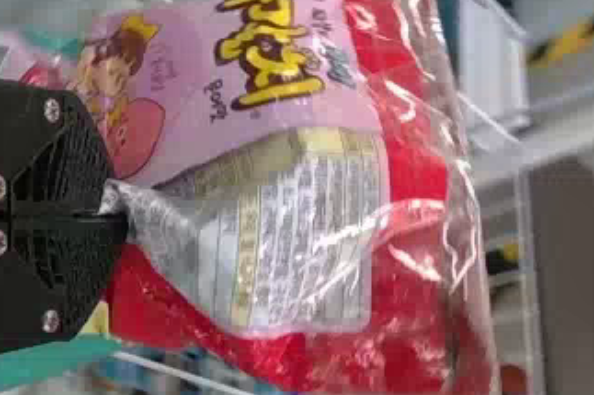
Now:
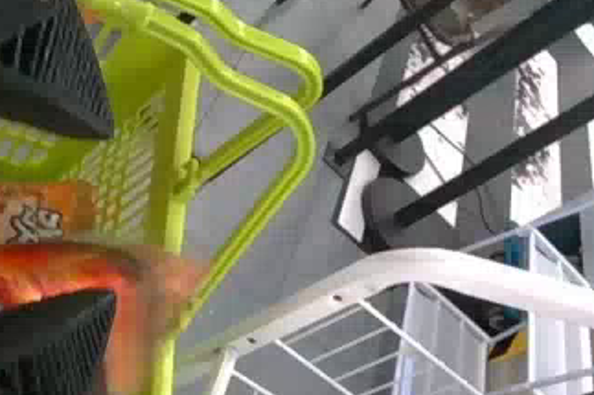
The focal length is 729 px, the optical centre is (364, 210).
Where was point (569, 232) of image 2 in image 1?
out of view
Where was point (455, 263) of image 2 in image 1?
out of view
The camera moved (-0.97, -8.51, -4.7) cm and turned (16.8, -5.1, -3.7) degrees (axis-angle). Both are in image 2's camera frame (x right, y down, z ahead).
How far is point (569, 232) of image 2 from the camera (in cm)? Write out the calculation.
In image 1: out of view, so can't triangulate
Depth by eye ≈ 243.1 cm
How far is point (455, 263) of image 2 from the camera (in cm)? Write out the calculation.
In image 1: out of view, so can't triangulate
Depth by eye ≈ 37.7 cm
